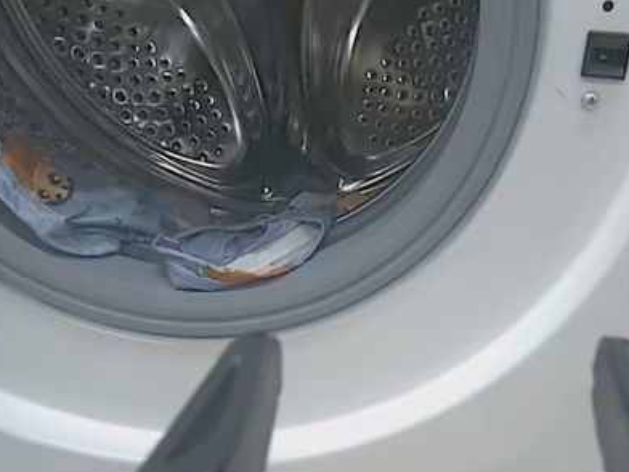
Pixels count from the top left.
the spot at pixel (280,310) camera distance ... 0.432 metres
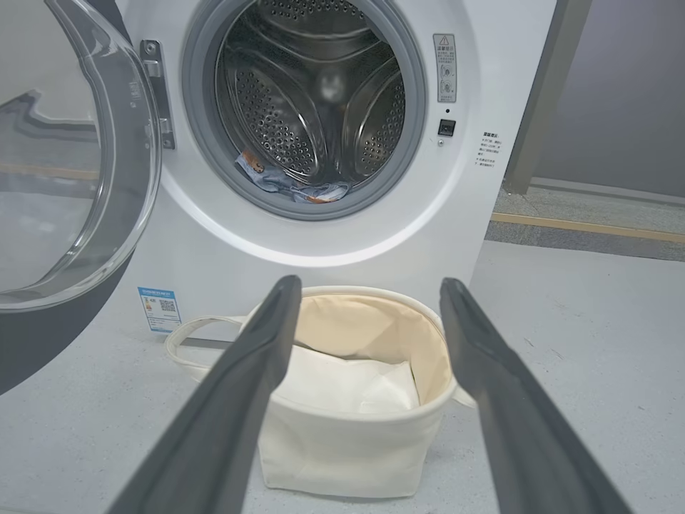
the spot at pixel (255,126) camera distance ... 0.851 metres
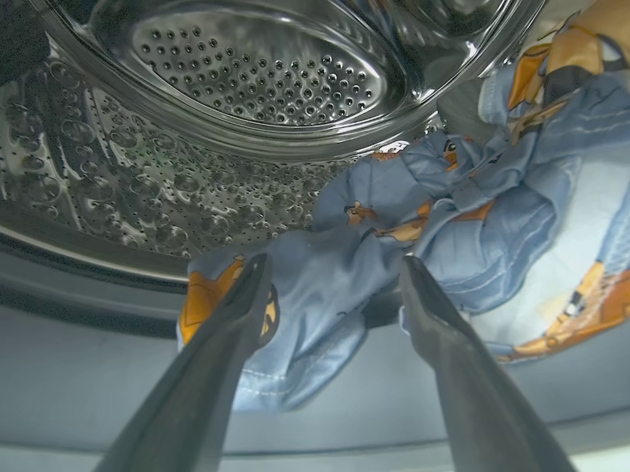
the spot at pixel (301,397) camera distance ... 0.137 metres
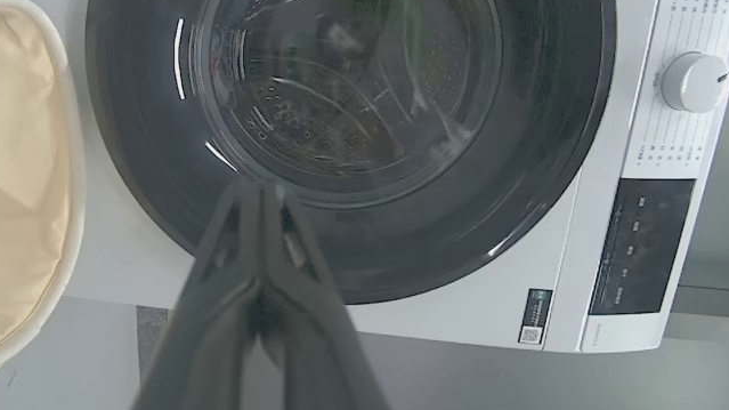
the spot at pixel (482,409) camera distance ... 1.810 metres
